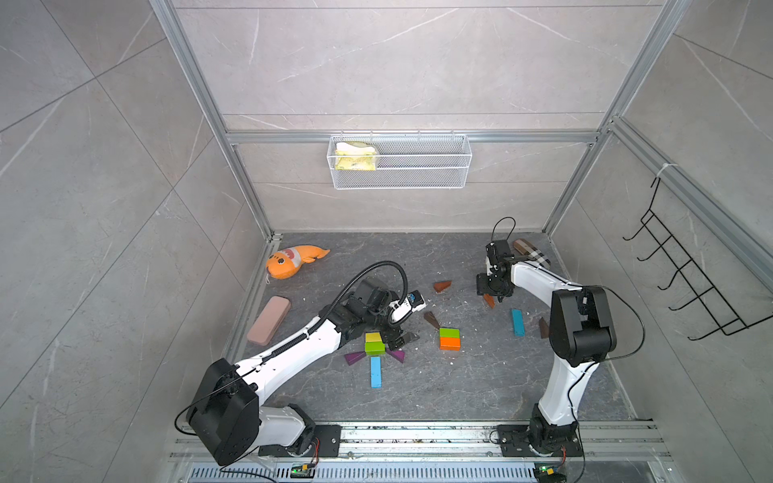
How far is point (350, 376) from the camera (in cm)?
85.8
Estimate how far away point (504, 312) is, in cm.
99.6
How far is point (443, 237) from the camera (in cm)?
121.9
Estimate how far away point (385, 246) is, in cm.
118.6
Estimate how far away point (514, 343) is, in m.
0.922
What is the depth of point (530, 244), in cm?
113.6
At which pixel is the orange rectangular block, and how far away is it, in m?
(448, 343), 0.897 m
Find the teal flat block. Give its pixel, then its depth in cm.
(518, 319), 96.5 cm
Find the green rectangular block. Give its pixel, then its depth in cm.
(370, 347), 88.9 cm
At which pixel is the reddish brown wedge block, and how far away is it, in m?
(439, 286), 1.040 m
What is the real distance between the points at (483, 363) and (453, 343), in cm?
10.5
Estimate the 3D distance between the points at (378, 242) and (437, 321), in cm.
42.2
